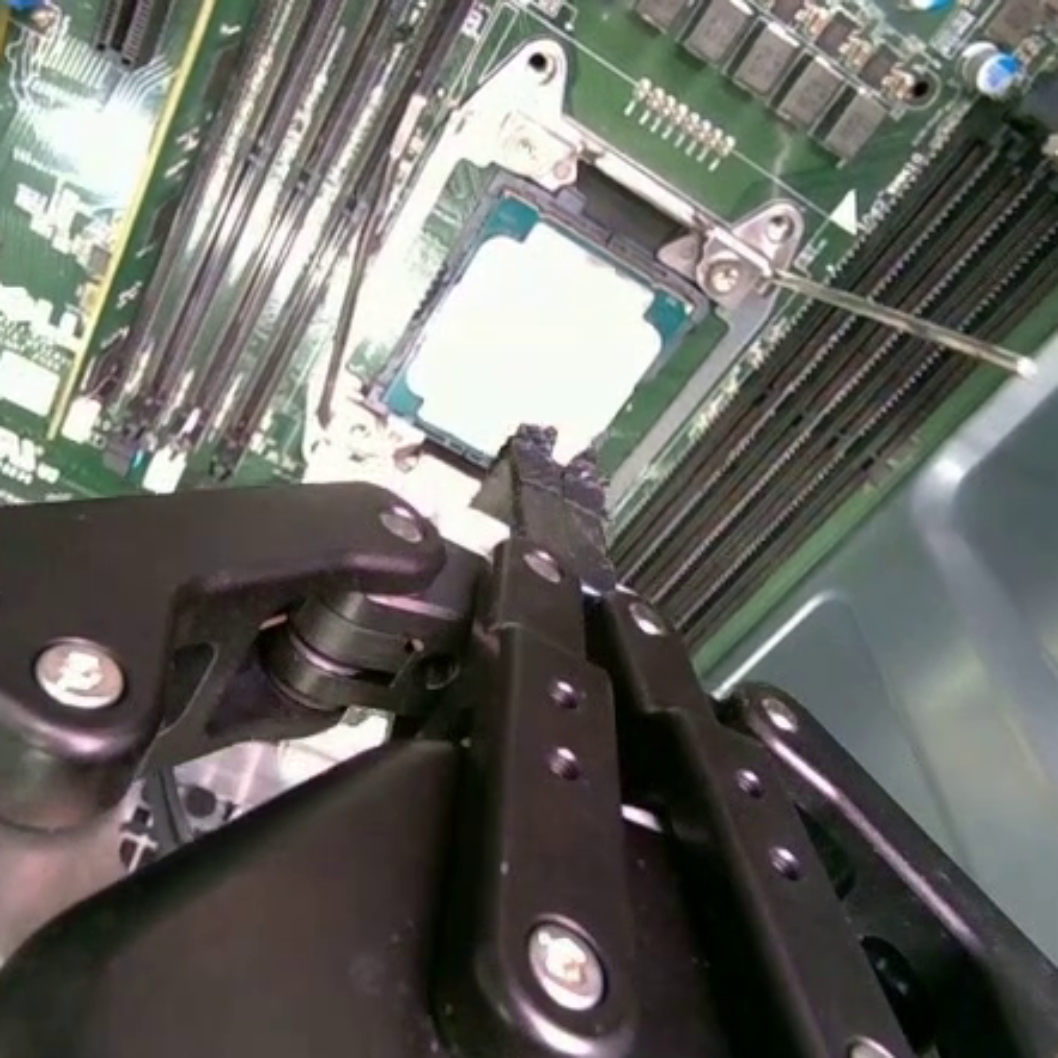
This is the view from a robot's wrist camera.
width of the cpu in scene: 4 cm.
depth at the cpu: 19 cm.
